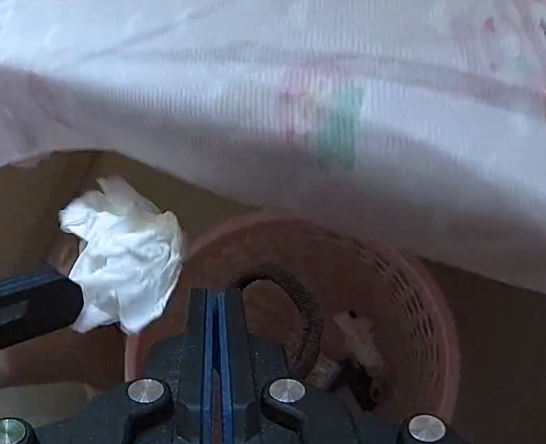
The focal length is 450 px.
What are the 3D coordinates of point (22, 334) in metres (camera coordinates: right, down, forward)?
(-0.076, 0.036, 0.121)

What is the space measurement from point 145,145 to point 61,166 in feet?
1.74

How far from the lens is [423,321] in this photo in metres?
0.33

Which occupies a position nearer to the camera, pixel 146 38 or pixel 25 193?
pixel 146 38

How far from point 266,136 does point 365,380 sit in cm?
42.1

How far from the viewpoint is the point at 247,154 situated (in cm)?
12.4

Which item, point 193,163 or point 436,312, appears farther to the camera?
point 436,312

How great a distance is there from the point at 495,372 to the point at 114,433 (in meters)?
0.49

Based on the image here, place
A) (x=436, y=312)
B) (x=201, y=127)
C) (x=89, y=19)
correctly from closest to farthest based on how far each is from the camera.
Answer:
(x=201, y=127) < (x=89, y=19) < (x=436, y=312)

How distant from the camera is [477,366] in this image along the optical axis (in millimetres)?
452

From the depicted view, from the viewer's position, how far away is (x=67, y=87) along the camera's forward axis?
14.9 centimetres

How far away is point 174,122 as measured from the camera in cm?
13.2

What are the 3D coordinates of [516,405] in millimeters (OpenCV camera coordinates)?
(280, 210, 425)

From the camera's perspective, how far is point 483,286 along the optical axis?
474 millimetres

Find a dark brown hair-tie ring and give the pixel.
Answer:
(298, 299)

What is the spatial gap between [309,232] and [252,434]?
279 mm

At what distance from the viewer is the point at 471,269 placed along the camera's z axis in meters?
0.11

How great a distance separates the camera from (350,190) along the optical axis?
0.373 ft
